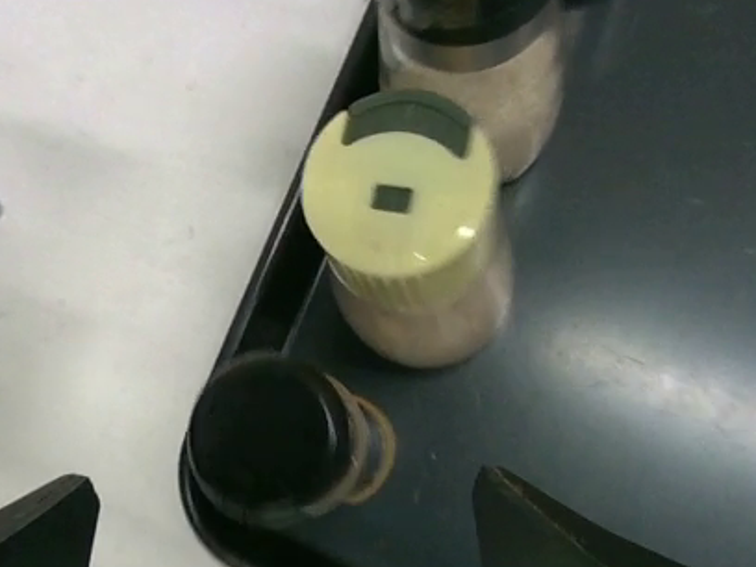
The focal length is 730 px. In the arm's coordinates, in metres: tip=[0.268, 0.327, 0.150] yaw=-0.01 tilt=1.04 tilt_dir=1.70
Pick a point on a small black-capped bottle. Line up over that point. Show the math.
Small black-capped bottle: at (286, 447)
Going straight down, the gripper lands at: (311, 491)
Error right in the image ≈ -0.005 m
Error up in the image ≈ 0.011 m
Image right, in the arm's axes = (cos(yaw), sin(yaw)) = (cos(-0.01), sin(-0.01)) = (1.000, -0.010)
Image up, in the arm's axes = (-sin(yaw), cos(yaw)) = (0.010, 1.000)
Move = error right × image right + error up × image up = -0.005 × (1.000, -0.010) + 0.011 × (0.010, 1.000) = (-0.005, 0.011) m
Goal = tip + move = (0.268, 0.327) + (-0.005, 0.011) = (0.263, 0.338) m
Length of the move = √((-0.005)² + 0.011²) = 0.012 m
Lined up before the move (within 0.02 m)? 0.012 < 0.02, so yes
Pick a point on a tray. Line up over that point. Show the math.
Tray: at (688, 378)
Going straight down, the gripper lands at: (311, 491)
Error right in the image ≈ 0.112 m
Error up in the image ≈ 0.039 m
Image right, in the arm's axes = (cos(yaw), sin(yaw)) = (cos(-0.01), sin(-0.01)) = (1.000, -0.010)
Image up, in the arm's axes = (-sin(yaw), cos(yaw)) = (0.010, 1.000)
Move = error right × image right + error up × image up = 0.112 × (1.000, -0.010) + 0.039 × (0.010, 1.000) = (0.112, 0.038) m
Goal = tip + move = (0.268, 0.327) + (0.112, 0.038) = (0.380, 0.365) m
Length of the move = √(0.112² + 0.038²) = 0.118 m
Lined up before the move (within 0.02 m)? 0.118 ≥ 0.02, so no
